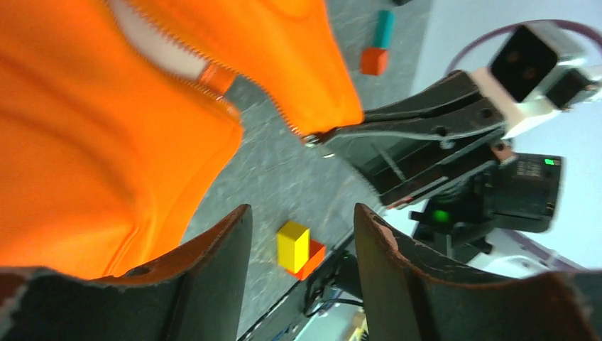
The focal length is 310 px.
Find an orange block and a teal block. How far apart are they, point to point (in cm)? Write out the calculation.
Orange block: pixel (316, 248), depth ≈ 38.8 cm
Teal block: pixel (383, 35), depth ≈ 38.3 cm
Gap in the image plane ≈ 28.1 cm
Depth gap = 38.8 - 38.3 = 0.5 cm
Straight-line distance = √(gap in the image plane² + depth gap²) = √(28.1² + 0.5²) = 28.1 cm
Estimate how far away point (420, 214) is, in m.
0.333
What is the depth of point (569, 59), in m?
0.186
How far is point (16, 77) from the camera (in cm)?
10.5
